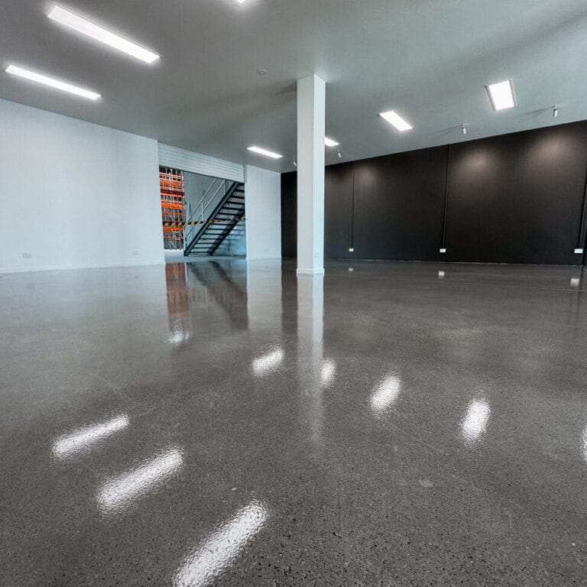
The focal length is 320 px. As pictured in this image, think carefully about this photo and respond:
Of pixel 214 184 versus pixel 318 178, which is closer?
pixel 318 178

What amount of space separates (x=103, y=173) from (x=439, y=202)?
9.10 m

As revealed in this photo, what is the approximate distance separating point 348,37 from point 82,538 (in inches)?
212

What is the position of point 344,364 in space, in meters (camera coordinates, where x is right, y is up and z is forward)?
(0.23, -0.32, 1.42)

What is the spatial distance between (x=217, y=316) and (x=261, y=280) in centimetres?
252

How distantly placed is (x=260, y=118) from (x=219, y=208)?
19.6 feet

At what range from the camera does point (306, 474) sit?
73cm

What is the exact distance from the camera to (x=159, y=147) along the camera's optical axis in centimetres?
861

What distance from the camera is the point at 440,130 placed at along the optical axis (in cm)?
790

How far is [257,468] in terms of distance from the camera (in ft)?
2.48

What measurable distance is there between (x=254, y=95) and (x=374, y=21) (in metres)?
2.59

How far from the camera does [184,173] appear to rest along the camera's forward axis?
15.6 m

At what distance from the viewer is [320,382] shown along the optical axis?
123 centimetres

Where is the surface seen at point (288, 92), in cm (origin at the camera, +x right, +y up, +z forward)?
(-9, 363, 573)

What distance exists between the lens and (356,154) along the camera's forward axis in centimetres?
1005

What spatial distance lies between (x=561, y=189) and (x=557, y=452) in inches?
383

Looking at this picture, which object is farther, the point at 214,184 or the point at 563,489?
the point at 214,184

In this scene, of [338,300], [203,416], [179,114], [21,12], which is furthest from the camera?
[179,114]

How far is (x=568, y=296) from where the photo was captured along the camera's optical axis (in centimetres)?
330

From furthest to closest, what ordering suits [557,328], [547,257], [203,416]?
[547,257] > [557,328] > [203,416]

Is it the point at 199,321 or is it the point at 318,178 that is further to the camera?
the point at 318,178

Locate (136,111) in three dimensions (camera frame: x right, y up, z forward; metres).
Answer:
(-3.20, 3.71, 6.45)

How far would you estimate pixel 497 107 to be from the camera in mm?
6551
